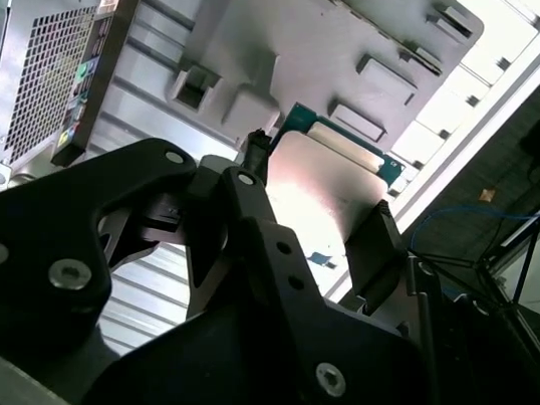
Find the depth of the spot at [536, 376].
93 millimetres, roughly.
Tell me the distance from the viewpoint to the spot at [12, 200].
Looks like 75 millimetres.
Please give distance of the spot at [12, 200] from the spot at [183, 388].
Looks like 48 millimetres.
I'm checking: the spot at [183, 388] further than 30 millimetres from the camera? Reply YES or NO.
YES
